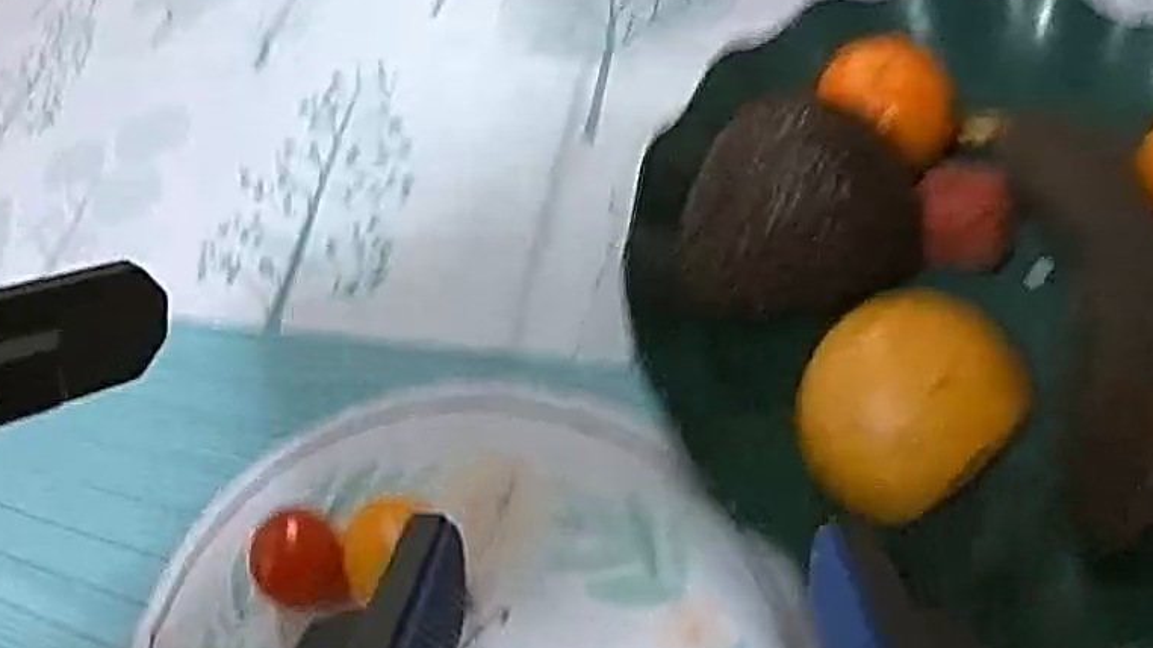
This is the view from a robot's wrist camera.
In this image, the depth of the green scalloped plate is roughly 22 cm.
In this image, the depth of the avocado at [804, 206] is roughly 23 cm.
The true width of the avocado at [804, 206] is 6 cm.
